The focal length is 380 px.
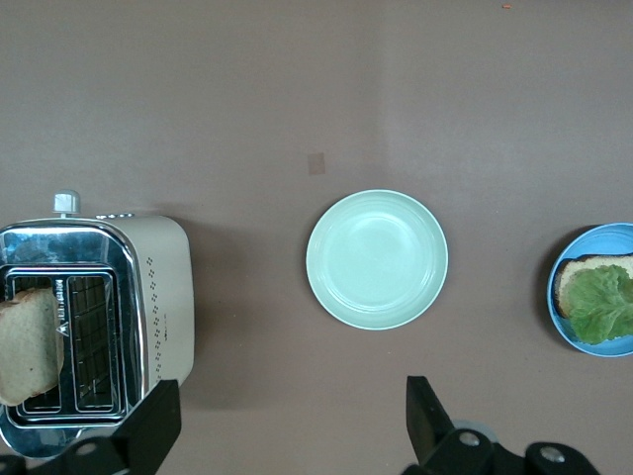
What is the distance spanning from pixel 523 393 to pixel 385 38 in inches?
22.22

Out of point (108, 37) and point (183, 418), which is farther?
point (183, 418)

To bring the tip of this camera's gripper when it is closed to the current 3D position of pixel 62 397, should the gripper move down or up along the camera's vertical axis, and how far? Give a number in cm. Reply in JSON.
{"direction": "down", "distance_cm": 9.5}

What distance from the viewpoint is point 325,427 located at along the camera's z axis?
0.58 meters

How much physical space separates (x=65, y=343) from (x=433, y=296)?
44.7 centimetres

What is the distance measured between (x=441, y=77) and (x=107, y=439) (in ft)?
1.85

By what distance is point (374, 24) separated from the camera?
525 millimetres

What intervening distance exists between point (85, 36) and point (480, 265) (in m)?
0.64

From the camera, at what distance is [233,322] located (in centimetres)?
56.3

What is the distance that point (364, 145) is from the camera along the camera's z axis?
0.54m

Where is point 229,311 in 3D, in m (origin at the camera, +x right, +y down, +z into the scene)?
(-0.131, 0.102, 0.561)

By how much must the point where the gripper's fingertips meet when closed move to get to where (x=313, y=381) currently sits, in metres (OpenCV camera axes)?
(0.000, 0.147, 0.410)

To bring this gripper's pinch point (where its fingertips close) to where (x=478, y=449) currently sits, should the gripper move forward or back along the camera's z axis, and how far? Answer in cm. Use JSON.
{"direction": "back", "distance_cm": 6.5}

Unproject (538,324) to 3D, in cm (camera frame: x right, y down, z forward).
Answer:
(33.1, 12.4, 57.5)

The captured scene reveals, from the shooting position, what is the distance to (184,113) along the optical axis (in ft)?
1.74

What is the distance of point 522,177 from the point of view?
55.1 centimetres

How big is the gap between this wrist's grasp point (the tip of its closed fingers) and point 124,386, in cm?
30.1

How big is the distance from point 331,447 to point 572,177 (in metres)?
0.54

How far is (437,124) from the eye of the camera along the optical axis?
0.54 metres

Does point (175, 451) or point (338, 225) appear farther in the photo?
point (175, 451)

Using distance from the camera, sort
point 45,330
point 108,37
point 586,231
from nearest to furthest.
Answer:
point 45,330 < point 108,37 < point 586,231

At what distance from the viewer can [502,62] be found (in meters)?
0.53

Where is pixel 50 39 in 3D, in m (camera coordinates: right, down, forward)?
(-0.365, -0.275, 0.516)

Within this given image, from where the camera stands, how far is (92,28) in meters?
0.52

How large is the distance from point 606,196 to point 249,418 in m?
0.62

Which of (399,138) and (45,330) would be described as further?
(399,138)

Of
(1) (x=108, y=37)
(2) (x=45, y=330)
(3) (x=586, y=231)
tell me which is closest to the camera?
(2) (x=45, y=330)
